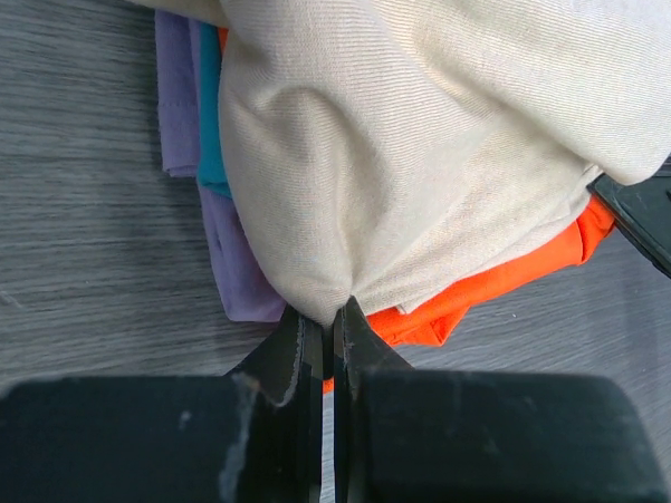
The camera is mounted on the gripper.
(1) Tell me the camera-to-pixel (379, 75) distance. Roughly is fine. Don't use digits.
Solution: Ten centimetres
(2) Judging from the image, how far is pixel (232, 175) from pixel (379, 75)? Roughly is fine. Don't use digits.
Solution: Four centimetres
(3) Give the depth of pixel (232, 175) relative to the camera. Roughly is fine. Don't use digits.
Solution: Eleven centimetres
